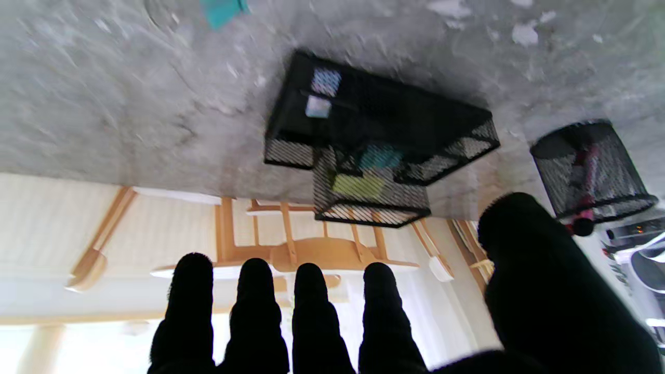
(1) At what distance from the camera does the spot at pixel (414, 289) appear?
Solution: 19.0 inches, roughly.
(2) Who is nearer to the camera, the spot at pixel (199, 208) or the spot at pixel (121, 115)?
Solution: It looks like the spot at pixel (121, 115) is nearer.
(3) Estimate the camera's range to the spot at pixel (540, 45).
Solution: About 8.4 inches from the camera.
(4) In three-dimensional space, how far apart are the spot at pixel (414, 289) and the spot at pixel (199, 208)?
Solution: Just about 14.8 inches.
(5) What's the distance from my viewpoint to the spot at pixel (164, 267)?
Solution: Approximately 14.6 inches.
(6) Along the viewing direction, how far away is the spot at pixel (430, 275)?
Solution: Around 20.3 inches.
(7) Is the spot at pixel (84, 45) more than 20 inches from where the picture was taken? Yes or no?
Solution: no
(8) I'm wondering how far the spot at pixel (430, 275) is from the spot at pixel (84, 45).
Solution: approx 21.5 inches
